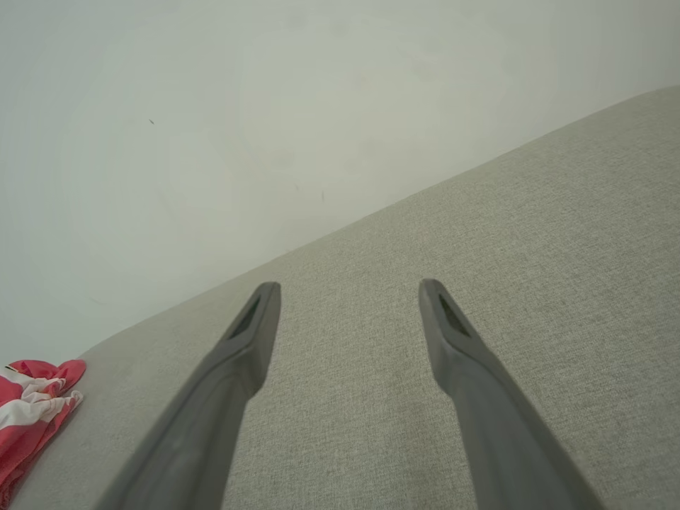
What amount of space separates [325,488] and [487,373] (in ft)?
0.52

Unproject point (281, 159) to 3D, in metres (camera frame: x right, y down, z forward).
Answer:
(-0.097, -0.162, 0.608)

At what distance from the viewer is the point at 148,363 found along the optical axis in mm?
405

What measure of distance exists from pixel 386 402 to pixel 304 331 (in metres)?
0.11

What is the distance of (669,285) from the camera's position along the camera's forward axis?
17.0 centimetres

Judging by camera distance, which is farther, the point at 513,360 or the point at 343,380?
the point at 343,380

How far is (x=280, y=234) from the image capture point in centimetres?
67.8

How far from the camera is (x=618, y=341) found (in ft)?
0.53

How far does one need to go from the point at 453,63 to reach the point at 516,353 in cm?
48.1

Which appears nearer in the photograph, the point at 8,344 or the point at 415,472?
the point at 415,472

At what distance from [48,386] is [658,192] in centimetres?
68.4

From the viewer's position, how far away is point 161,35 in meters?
0.53

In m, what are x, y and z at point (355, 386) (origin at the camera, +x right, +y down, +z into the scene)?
(0.011, 0.087, 0.223)

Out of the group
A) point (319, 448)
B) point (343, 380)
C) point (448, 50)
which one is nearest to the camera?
point (319, 448)

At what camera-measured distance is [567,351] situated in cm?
17.1

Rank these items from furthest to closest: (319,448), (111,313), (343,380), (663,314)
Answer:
(111,313) > (343,380) > (319,448) > (663,314)

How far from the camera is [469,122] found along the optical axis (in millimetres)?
554

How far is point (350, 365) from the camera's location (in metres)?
0.24

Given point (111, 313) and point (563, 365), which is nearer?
point (563, 365)

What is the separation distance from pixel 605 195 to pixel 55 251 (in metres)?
0.93

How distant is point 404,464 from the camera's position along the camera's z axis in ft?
0.56

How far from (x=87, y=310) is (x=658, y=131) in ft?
3.40

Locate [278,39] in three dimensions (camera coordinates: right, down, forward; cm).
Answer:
(-8.7, -31.1, 52.4)
